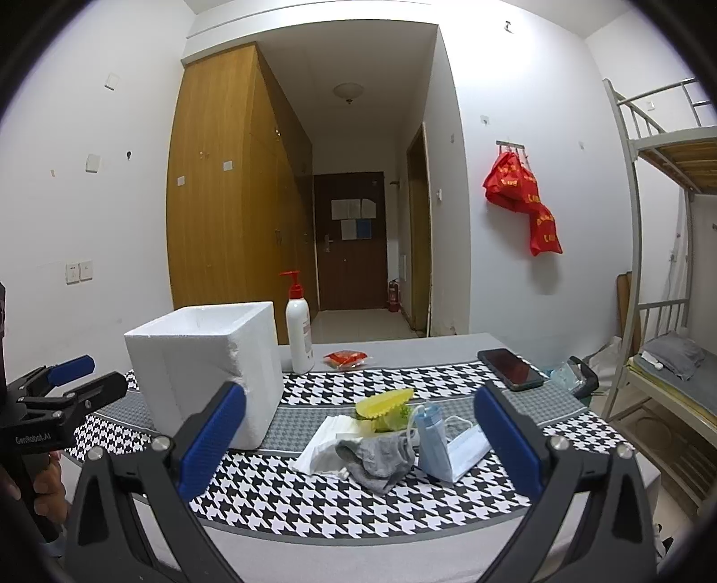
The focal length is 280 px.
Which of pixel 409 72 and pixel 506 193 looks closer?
pixel 506 193

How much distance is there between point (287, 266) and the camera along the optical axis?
8.019 ft

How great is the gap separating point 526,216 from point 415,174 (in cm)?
166.6

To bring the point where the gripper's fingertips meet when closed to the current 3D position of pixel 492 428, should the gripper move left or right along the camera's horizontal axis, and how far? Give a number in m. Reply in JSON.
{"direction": "right", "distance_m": 0.050}

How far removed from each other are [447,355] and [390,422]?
0.307 m

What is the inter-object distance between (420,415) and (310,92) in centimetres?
292.5

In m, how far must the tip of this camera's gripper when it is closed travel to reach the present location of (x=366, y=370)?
0.411

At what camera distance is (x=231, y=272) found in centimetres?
149.5

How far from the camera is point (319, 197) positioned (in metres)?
3.792

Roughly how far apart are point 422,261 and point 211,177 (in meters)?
2.198

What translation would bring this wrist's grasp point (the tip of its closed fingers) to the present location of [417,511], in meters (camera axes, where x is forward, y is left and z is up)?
(0.079, -0.056, -0.164)

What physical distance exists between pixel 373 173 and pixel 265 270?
2.632 meters

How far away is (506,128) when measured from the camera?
3.908 ft

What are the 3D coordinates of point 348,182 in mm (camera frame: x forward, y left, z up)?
(3742, 152, 1789)

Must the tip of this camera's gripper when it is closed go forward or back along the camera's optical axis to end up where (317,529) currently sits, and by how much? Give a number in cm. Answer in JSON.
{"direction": "forward", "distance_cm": 6.1}

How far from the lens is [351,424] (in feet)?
1.155

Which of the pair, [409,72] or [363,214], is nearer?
[409,72]

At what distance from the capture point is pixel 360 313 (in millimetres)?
3885

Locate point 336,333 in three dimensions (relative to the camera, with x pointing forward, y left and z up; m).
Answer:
(3.097, 0.254, -0.318)

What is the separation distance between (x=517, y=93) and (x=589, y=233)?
1.025 m

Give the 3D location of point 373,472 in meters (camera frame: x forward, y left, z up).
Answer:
(0.245, -0.015, -0.172)

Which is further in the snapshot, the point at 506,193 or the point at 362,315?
the point at 362,315

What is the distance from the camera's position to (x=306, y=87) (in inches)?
77.78

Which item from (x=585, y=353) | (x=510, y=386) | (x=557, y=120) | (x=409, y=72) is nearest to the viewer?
(x=510, y=386)

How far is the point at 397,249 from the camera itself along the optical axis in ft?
12.957

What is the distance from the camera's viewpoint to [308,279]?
347.0 centimetres

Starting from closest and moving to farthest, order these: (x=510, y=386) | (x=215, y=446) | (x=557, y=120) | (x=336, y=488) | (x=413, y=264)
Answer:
(x=215, y=446)
(x=336, y=488)
(x=510, y=386)
(x=557, y=120)
(x=413, y=264)
